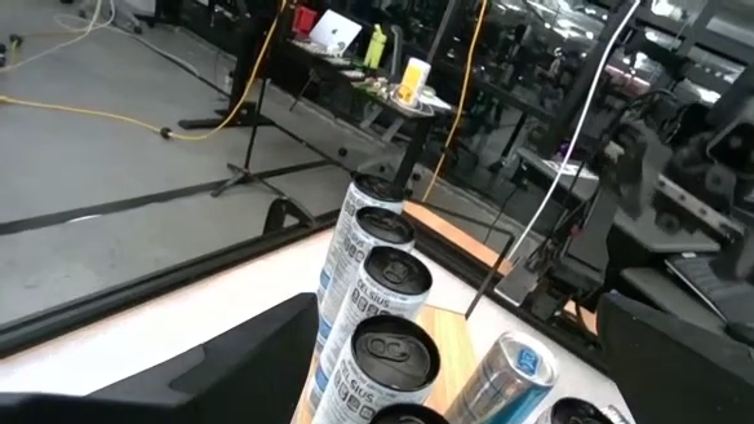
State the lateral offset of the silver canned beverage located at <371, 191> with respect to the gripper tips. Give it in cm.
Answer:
5.5 centimetres left
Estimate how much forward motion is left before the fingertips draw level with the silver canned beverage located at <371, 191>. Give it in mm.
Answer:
297 millimetres
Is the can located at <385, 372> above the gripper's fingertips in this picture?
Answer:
no
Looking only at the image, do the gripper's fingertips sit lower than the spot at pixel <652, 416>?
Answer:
no
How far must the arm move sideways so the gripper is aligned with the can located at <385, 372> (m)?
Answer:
0.027 metres left
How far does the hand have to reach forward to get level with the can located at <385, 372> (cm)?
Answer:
9.0 centimetres
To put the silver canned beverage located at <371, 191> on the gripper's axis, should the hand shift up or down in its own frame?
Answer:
down
